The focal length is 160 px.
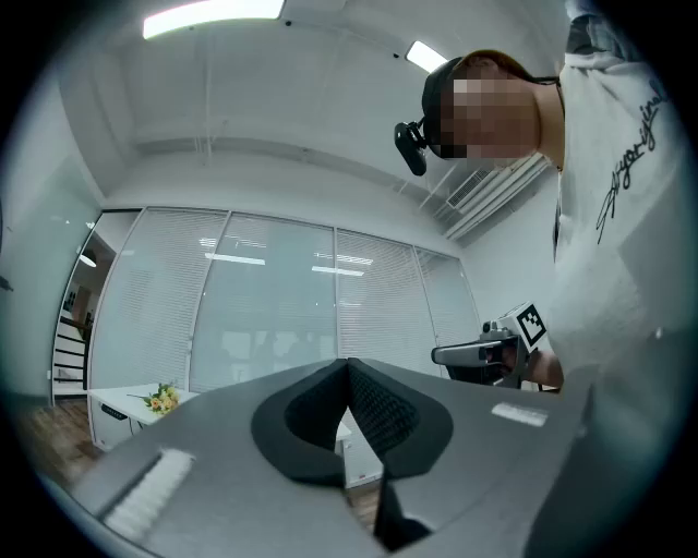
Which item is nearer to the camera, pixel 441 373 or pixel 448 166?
pixel 441 373

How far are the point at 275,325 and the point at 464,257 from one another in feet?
9.776

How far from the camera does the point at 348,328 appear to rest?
131.7cm

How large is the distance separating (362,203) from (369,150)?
2.372 ft

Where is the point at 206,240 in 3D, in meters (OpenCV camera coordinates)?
(-1.283, -0.320, 1.173)

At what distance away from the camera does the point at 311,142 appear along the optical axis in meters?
1.690

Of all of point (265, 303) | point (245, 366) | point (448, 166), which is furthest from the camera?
point (448, 166)

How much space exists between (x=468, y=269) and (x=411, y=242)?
1.230m

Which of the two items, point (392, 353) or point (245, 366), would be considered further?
point (392, 353)

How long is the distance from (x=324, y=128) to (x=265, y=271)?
1.804 meters

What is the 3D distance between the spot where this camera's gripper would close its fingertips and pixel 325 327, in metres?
1.214

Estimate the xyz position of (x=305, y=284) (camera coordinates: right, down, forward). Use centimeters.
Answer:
(-37.5, 7.5, 134.7)

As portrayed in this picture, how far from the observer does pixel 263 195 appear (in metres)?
1.582

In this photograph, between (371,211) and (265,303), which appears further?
(371,211)

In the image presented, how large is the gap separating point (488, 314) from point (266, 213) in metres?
3.079

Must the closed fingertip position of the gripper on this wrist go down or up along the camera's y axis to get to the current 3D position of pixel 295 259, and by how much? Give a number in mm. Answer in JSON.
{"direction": "up", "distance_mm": 197}

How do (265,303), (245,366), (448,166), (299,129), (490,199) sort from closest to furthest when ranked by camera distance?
(245,366)
(265,303)
(299,129)
(490,199)
(448,166)

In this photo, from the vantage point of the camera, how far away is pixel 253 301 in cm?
113.5

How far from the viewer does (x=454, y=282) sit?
7.010ft

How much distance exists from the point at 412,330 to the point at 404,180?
7.100ft

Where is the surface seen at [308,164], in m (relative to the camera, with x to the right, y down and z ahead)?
(-0.629, -1.660, 2.116)

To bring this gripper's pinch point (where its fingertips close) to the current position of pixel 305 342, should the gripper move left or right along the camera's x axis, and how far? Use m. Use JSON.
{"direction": "left", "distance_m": 0.341}

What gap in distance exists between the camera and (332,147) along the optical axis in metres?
1.792

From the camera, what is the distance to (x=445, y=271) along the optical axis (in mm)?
2162

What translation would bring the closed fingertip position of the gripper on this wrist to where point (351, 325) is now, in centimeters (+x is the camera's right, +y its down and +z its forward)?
(0.0, 35.9, 123.0)

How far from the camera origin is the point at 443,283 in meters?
2.025

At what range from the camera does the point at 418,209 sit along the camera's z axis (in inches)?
101.93
